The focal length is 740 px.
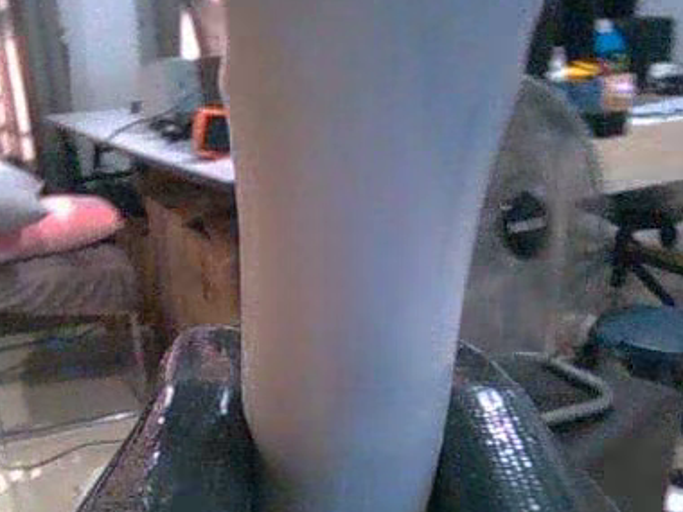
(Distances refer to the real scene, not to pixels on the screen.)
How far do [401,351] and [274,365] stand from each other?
0.01 m

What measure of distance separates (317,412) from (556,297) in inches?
39.94

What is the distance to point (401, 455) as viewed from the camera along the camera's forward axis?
0.214 feet

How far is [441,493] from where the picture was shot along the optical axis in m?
0.07

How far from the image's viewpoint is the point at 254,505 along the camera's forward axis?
73 mm

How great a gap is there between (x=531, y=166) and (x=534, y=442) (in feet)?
3.21

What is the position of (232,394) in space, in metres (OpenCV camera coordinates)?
(-0.011, 0.014, 0.071)

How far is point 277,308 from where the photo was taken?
6.0 centimetres

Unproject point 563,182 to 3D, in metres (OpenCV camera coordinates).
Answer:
(0.298, -0.098, 1.036)

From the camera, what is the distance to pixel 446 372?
2.60 inches

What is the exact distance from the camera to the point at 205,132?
1205mm

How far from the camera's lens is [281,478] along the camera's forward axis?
0.07m

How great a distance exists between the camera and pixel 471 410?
0.07m

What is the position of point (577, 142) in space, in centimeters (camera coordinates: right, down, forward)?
(32.3, -15.5, 106.1)

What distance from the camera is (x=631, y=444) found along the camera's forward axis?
3.480 ft
